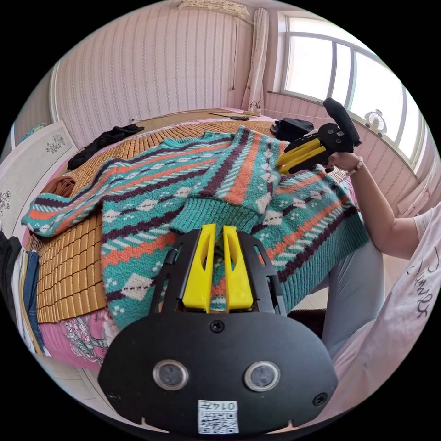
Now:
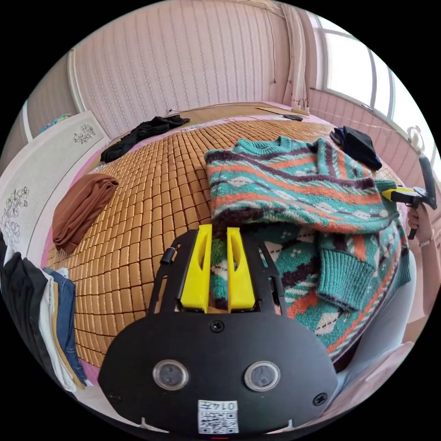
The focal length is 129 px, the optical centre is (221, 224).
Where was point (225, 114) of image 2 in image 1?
[176, 121]
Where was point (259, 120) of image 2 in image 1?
[202, 123]
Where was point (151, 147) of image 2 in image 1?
[106, 153]
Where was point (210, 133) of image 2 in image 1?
[152, 138]
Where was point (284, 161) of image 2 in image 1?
[196, 149]
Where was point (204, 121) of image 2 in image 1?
[155, 128]
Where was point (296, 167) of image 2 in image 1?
[206, 151]
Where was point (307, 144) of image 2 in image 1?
[231, 135]
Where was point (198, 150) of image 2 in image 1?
[136, 152]
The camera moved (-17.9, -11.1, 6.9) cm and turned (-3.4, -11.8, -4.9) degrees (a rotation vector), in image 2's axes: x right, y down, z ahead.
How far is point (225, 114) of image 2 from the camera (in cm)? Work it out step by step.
Same point in image 1: (176, 121)
Lens distortion: too large to triangulate
Depth by eye ≈ 87.2 cm
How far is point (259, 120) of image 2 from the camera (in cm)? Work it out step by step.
Same point in image 1: (202, 123)
Lens distortion: too large to triangulate
Depth by eye ≈ 70.3 cm
